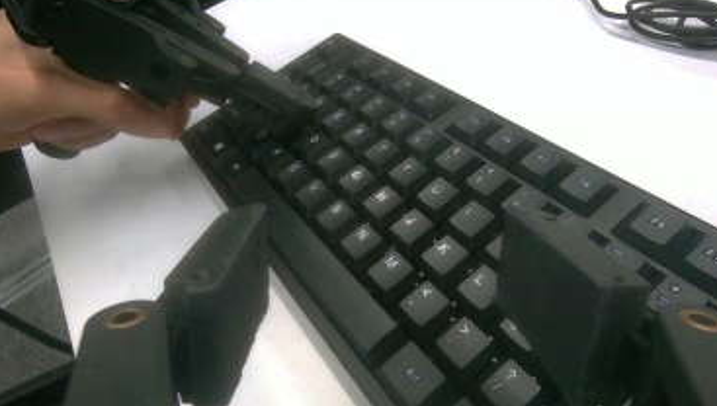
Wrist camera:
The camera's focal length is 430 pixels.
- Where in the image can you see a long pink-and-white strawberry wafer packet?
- Not found.
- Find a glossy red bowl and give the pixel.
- Not in view.
